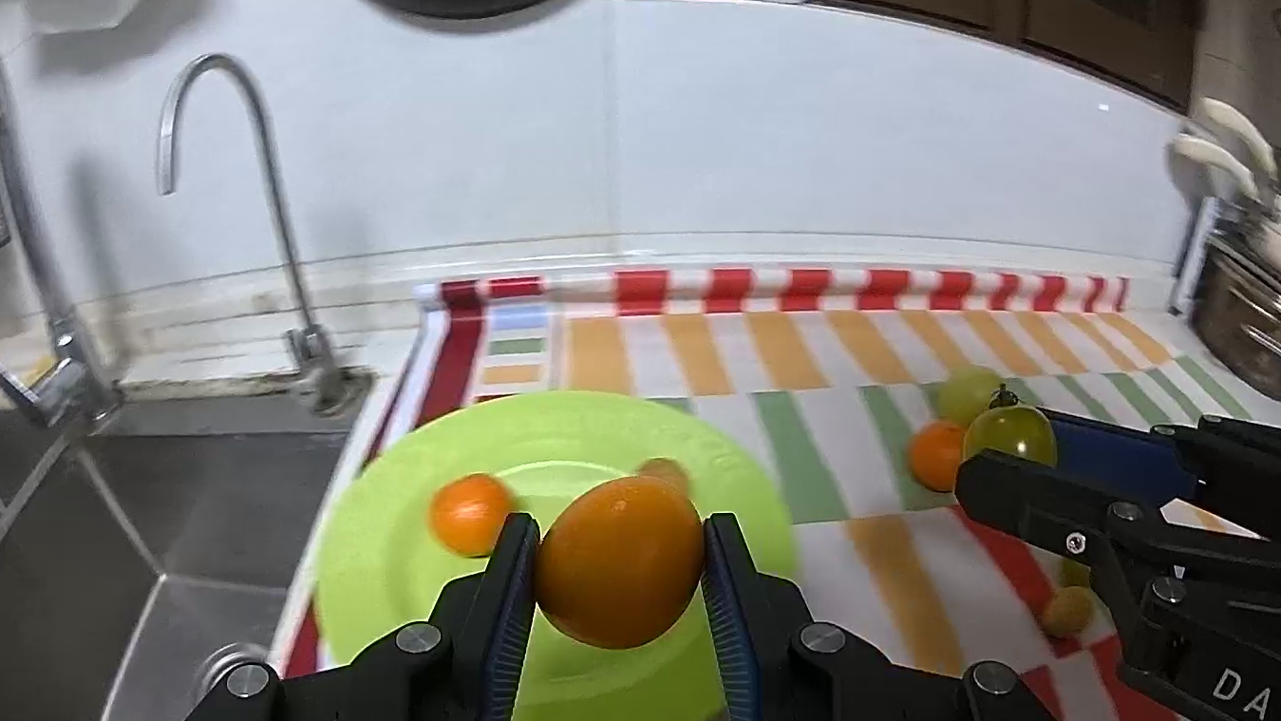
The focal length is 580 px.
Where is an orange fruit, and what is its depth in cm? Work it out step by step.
Location: (623, 556)
Edges: (570, 636), (674, 487)
Size in the image = sqrt((674 - 570)^2 + (636 - 487)^2) = 182 px
Physical size: about 3.6 cm
Distance from the camera = focal length * physical size / size in the image = 580 * 3.6 / 182 = 11.5 cm
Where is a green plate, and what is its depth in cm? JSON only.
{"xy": [586, 706], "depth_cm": 19.4}
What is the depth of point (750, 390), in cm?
37.7
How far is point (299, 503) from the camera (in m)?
0.32
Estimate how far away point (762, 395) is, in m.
0.37
